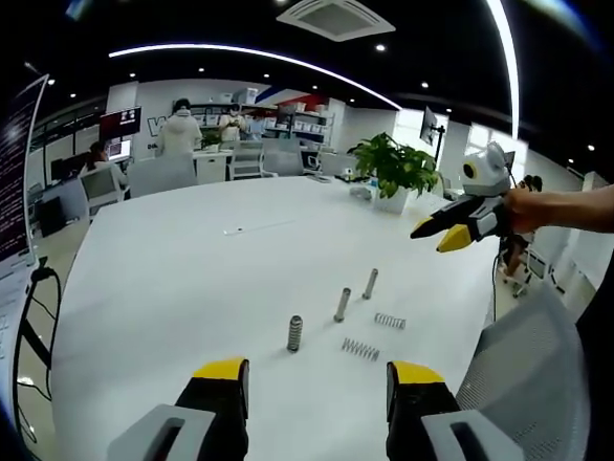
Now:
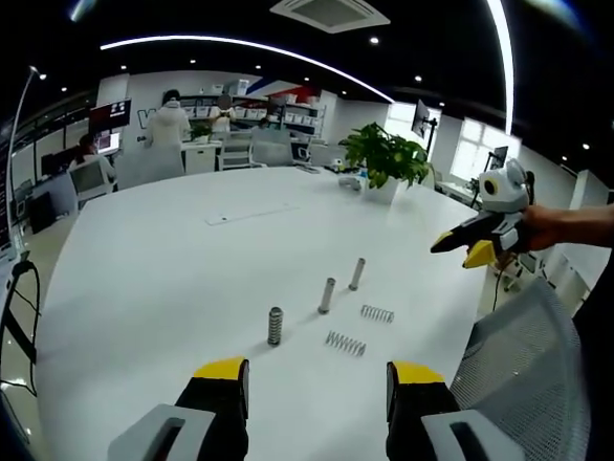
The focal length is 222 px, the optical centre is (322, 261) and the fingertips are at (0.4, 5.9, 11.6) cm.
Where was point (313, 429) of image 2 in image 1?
[326, 430]
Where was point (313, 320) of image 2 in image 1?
[330, 327]
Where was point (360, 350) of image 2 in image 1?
[374, 356]
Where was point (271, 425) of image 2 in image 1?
[282, 427]
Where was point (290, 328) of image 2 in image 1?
[308, 335]
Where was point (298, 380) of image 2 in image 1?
[314, 384]
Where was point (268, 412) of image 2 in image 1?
[279, 414]
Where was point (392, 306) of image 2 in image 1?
[404, 314]
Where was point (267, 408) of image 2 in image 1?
[279, 410]
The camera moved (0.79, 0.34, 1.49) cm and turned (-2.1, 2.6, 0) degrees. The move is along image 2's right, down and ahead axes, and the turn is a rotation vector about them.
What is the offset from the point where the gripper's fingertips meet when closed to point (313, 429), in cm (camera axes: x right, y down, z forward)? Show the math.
Match in image 1: (326, 430)
Lens distortion: too large to triangulate
Depth ~ 17.5 cm
Right of the camera ~ -0.9 cm
Down from the camera ~ 16.7 cm
Offset = (right, down, depth) - fingertips = (-0.9, 16.7, 17.5) - (0.4, 5.9, 11.6) = (-1.3, 10.8, 5.9) cm
Would closing now pinch that exact spot? no
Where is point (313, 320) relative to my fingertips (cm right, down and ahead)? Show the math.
Match in image 1: (330, 327)
Lens distortion: small
Corrected for the turn = (330, 327) rotated by (2.1, -2.6, 0) degrees = (320, 318)
Shift in x = 320 - 313 = 7 px, too small to triangulate
Depth ~ 30.5 cm
Right of the camera ~ -1.2 cm
Down from the camera ~ 8.3 cm
Offset = (right, down, depth) - fingertips = (-1.2, 8.3, 30.5) - (0.4, 5.9, 11.6) = (-1.6, 2.4, 18.9) cm
Would closing now pinch that exact spot? no
